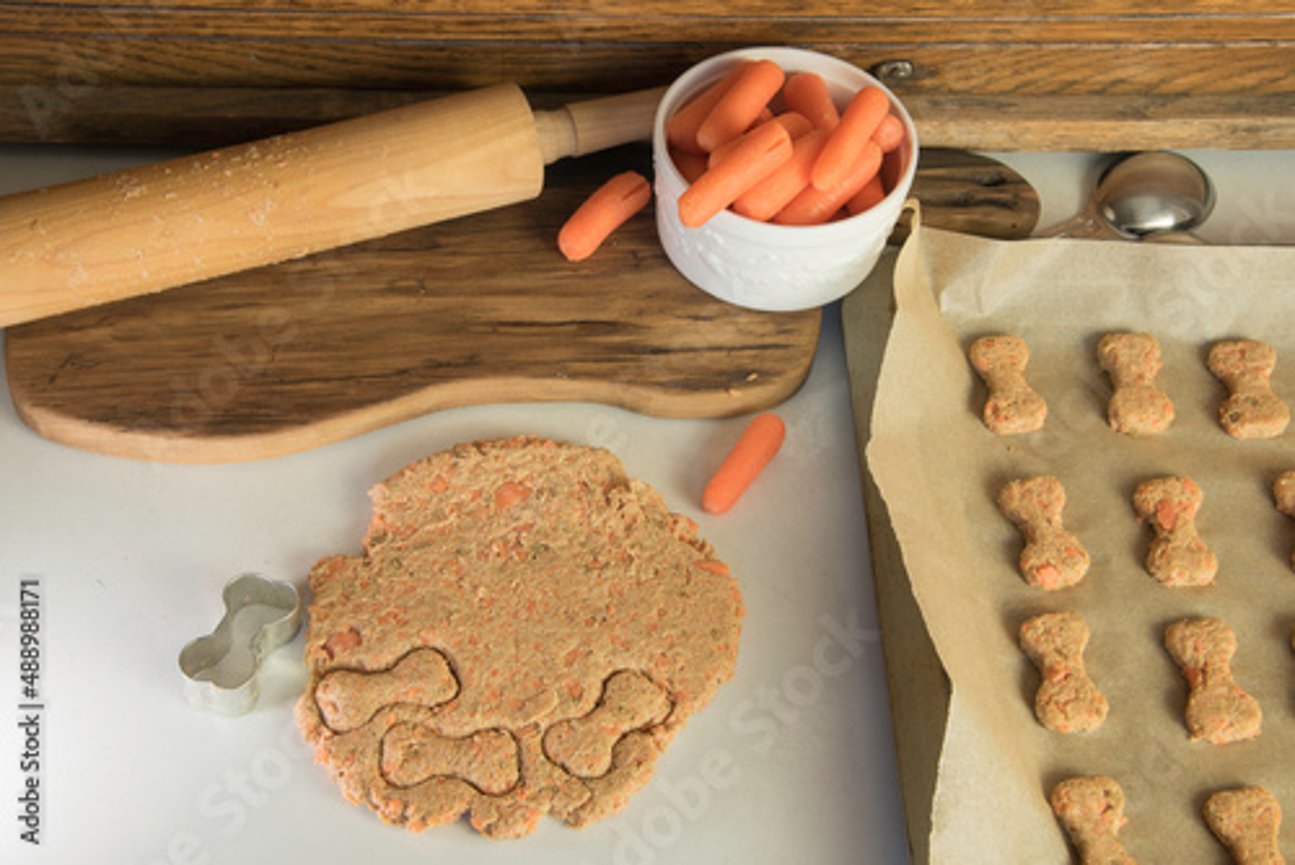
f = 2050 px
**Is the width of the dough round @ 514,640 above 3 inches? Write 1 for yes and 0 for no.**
1

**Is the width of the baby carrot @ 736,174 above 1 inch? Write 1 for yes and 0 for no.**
0

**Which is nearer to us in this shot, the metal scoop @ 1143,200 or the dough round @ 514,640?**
That would be the dough round.

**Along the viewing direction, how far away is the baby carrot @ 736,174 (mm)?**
Somewhere near 868 millimetres.

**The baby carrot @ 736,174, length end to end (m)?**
It comes to about 0.058 metres.

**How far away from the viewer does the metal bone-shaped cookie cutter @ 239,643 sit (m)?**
The camera is 0.835 metres from the metal bone-shaped cookie cutter @ 239,643.

